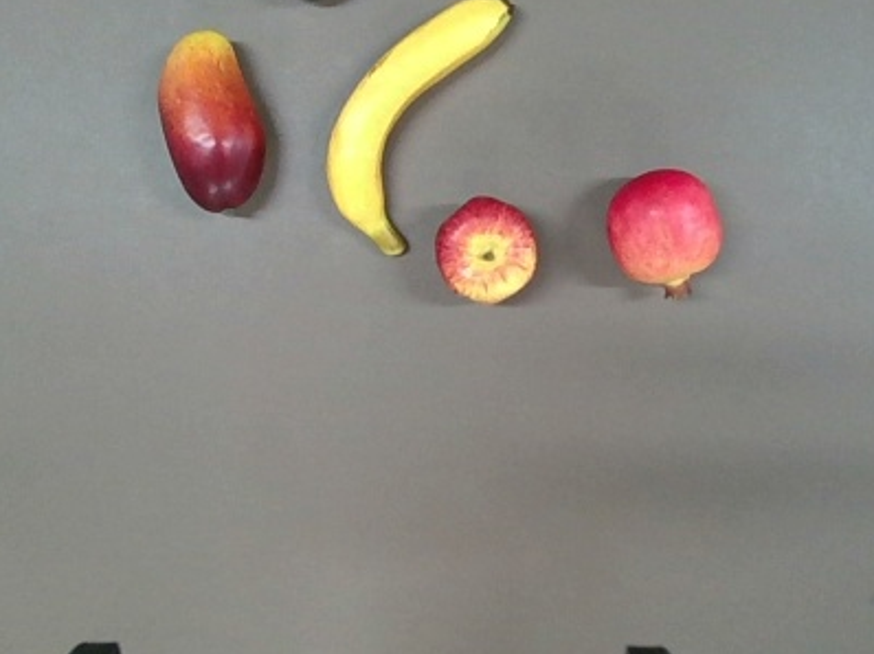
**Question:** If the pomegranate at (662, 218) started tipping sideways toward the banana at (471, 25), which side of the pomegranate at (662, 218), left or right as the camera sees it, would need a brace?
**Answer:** left

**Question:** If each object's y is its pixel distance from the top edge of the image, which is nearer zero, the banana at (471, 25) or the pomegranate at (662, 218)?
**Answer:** the banana

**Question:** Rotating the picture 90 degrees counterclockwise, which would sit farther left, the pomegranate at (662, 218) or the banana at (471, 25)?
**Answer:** the banana

